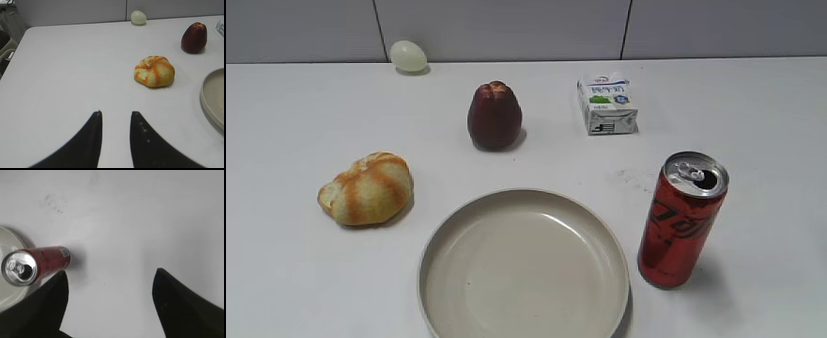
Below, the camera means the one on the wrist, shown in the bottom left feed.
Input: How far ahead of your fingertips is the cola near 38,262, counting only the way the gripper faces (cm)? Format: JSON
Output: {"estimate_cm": 12.2}
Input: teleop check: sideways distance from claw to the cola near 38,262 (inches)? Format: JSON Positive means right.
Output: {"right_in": -4.1}
